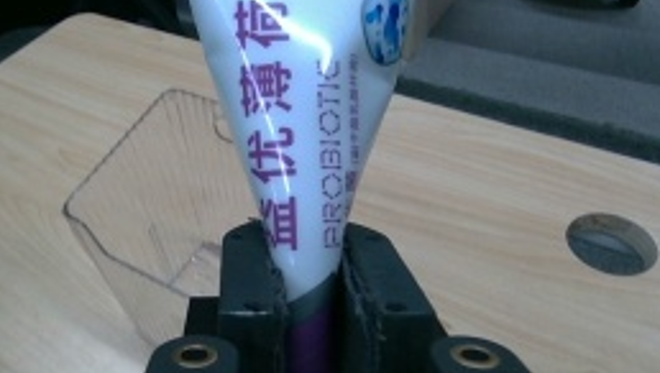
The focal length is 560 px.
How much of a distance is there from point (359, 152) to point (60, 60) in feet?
1.739

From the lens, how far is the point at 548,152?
422 mm

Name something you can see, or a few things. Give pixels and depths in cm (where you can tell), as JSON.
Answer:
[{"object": "clear plastic box", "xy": [147, 205]}, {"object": "toothpaste tube", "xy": [305, 67], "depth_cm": 7.8}]

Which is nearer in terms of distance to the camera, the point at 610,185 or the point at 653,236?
the point at 653,236

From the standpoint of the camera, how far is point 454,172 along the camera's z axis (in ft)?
1.340

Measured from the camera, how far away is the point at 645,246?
369 mm

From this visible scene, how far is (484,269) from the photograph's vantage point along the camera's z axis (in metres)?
0.349

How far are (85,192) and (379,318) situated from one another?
0.692 ft

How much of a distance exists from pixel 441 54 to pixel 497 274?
1.299 meters

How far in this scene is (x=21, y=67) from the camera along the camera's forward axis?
1.699 feet

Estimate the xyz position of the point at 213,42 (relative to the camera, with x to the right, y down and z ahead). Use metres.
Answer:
(-0.017, -0.020, 0.079)

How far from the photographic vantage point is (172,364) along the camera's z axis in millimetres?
65

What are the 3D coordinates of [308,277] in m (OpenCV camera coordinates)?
(-0.004, 0.014, 0.087)

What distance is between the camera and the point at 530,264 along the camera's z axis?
35.2cm

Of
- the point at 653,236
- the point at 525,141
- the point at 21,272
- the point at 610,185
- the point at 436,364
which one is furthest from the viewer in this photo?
the point at 525,141

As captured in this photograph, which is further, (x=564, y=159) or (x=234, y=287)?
(x=564, y=159)

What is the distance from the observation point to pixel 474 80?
4.871 feet

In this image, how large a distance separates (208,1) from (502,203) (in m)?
0.339
